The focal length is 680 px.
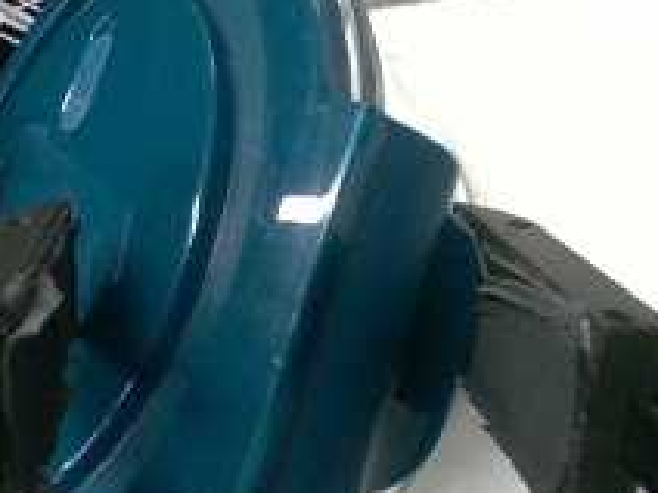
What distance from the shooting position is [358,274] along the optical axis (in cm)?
6.7

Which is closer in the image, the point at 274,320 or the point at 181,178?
the point at 274,320

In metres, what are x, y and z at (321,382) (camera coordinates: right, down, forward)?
(-0.001, 0.013, 0.066)

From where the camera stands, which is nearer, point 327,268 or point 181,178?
point 327,268

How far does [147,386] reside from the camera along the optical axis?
8.0cm

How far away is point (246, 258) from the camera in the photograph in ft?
0.23

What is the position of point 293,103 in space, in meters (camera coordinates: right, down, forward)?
(-0.004, -0.015, 0.073)

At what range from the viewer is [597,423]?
71 millimetres

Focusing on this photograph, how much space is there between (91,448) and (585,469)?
56 millimetres

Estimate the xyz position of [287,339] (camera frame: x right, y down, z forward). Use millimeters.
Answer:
(-4, 9, 64)

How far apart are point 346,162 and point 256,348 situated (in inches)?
0.78

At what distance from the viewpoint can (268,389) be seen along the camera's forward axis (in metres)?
0.06

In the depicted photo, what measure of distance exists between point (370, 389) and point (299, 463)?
1.0 centimetres

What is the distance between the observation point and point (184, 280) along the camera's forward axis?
0.08 metres

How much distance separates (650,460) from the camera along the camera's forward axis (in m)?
0.07

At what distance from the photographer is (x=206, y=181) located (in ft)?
0.27

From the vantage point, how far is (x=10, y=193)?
0.15 metres

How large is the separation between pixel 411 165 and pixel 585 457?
0.03 m

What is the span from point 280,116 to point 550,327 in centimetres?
3.5
